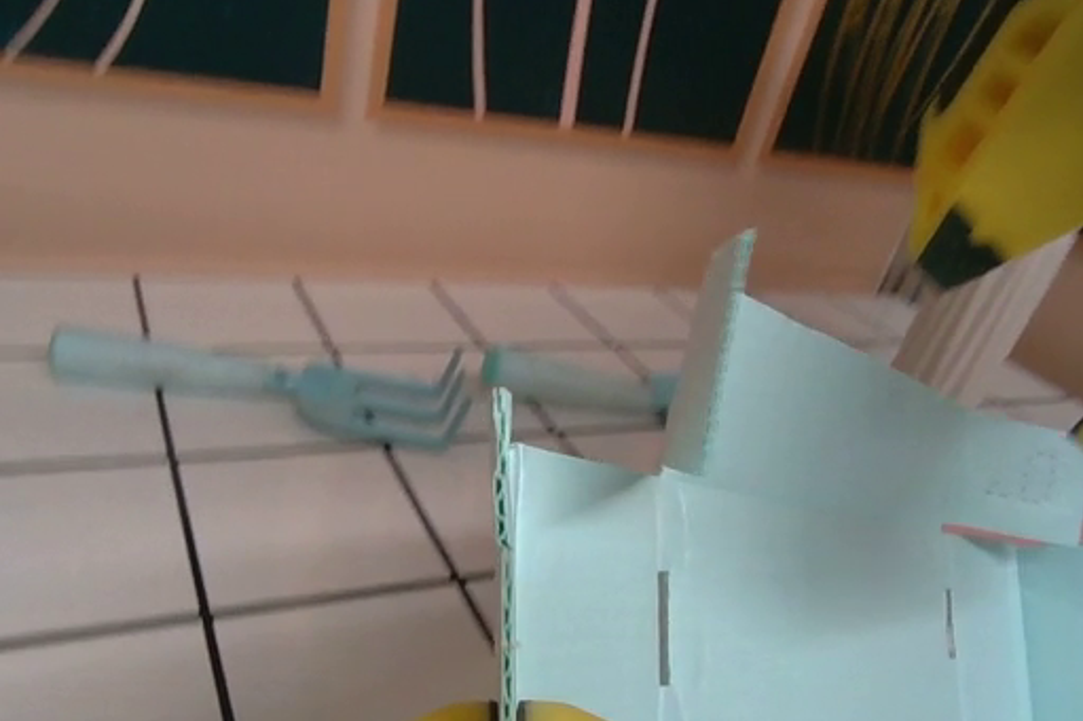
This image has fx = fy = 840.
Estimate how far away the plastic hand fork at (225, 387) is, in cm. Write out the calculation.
Physical size ~ 21.0 cm
Edge pixels: (56, 377), (470, 402)
Size in pixels = sqrt((470 - 56)**2 + (402 - 377)**2) = 415 px
Depth = focal length * physical size / size in pixels = 840 * 21.0 / 415 = 42.5 cm
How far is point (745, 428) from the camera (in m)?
0.168
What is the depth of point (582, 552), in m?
0.136
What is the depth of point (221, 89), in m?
0.515
